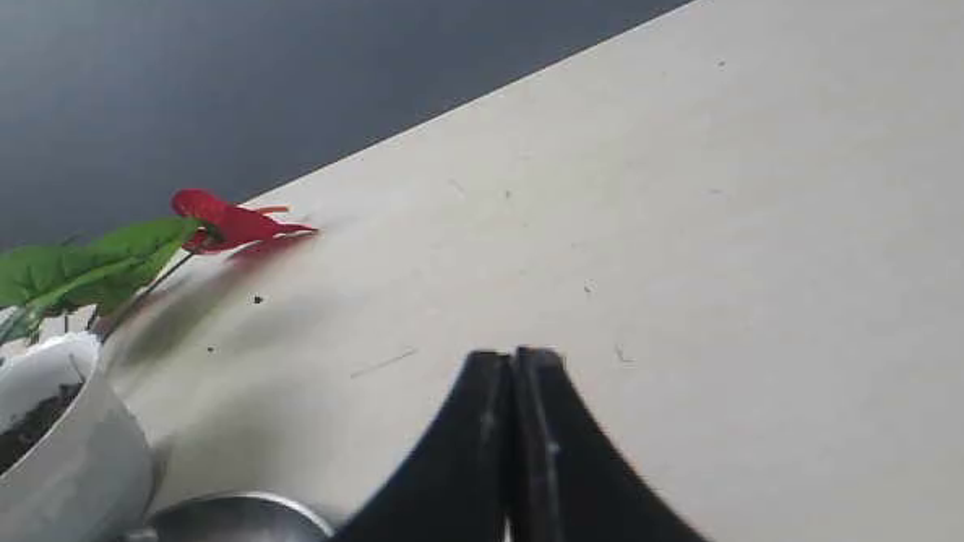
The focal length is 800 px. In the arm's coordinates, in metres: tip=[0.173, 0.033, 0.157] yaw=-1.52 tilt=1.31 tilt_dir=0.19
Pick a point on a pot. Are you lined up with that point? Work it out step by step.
Pot: at (64, 471)
Where the gripper would land if it went straight down: below the image
Error right in the image ≈ -0.300 m
Error up in the image ≈ 0.153 m
Image right, in the arm's axes = (cos(yaw), sin(yaw)) = (cos(-1.52), sin(-1.52)) = (0.051, -0.999)
Image up, in the arm's axes = (-sin(yaw), cos(yaw)) = (0.999, 0.051)
Move = error right · image right + error up · image up = -0.300 · (0.051, -0.999) + 0.153 · (0.999, 0.051) = (0.138, 0.308) m
New position = tip + move = (0.173, 0.033) + (0.138, 0.308) = (0.311, 0.341) m
Length of the move = √(0.138² + 0.308²) = 0.338 m
Lined up (within 0.02 m)? 0.338 ≥ 0.02, so no
